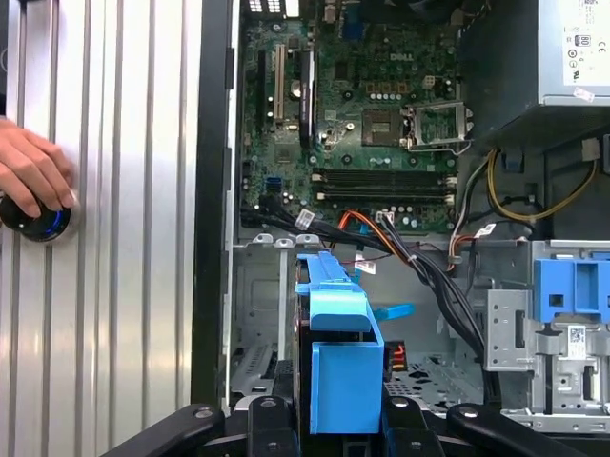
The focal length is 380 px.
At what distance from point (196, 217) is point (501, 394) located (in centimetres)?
27.7

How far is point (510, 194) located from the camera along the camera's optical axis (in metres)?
0.437

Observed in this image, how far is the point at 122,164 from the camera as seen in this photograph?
1.486 ft

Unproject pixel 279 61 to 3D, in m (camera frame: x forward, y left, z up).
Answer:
(0.425, 0.026, 0.193)

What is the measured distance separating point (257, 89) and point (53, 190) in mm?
253

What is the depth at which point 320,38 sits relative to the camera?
436mm

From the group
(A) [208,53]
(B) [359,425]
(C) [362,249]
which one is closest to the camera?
(B) [359,425]

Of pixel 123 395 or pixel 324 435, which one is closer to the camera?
pixel 324 435

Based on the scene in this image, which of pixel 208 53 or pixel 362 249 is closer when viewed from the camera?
pixel 208 53

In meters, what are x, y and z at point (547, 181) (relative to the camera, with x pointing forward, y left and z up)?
(0.433, -0.283, 0.060)

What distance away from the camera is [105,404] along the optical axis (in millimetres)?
441

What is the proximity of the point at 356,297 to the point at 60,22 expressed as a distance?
1.791ft

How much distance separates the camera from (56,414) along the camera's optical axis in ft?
1.445

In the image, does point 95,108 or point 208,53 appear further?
point 95,108

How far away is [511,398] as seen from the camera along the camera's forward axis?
11.68 inches

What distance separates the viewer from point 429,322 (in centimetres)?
44.1

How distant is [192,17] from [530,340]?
1.623 feet

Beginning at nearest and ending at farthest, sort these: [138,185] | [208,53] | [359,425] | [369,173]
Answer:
[359,425] < [208,53] < [369,173] < [138,185]

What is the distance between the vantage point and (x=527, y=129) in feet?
1.135

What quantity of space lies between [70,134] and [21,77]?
9.5cm

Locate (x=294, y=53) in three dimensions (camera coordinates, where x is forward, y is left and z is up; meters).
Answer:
(0.425, 0.009, 0.202)

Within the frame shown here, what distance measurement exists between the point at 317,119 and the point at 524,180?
25.1 cm

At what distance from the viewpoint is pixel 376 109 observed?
0.432 meters
